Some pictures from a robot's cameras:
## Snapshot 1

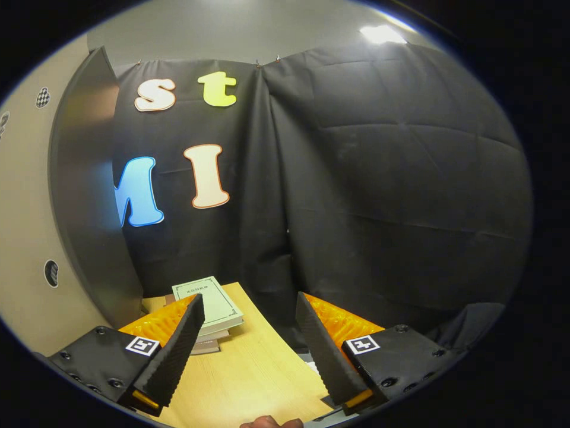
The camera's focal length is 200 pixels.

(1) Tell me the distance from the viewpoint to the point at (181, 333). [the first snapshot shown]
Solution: 77 mm
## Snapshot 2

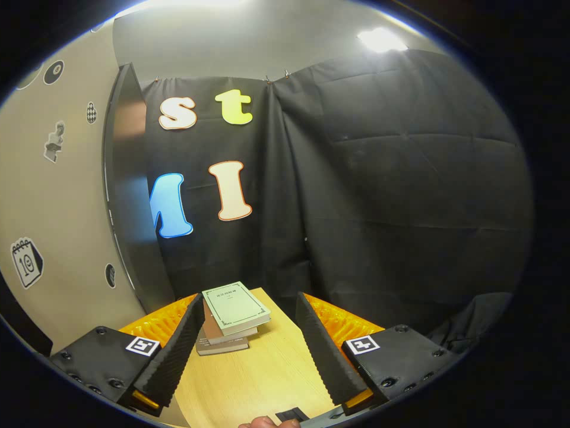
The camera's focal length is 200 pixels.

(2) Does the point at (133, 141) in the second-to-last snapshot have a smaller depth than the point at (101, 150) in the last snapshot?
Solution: no
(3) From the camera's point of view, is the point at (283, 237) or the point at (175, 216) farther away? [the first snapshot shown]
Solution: the point at (283, 237)
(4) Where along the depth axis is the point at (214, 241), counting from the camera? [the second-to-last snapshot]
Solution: 749 mm
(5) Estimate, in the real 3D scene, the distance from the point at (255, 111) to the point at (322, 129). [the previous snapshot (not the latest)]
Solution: 348 mm
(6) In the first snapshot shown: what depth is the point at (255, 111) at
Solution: 798 mm
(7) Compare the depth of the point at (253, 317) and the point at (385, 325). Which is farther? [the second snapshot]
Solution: the point at (385, 325)
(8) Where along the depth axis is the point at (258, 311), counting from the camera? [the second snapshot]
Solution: 501 mm
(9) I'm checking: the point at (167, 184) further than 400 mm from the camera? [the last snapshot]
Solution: yes
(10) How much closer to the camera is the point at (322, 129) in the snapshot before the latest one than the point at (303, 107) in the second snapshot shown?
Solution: 154 mm
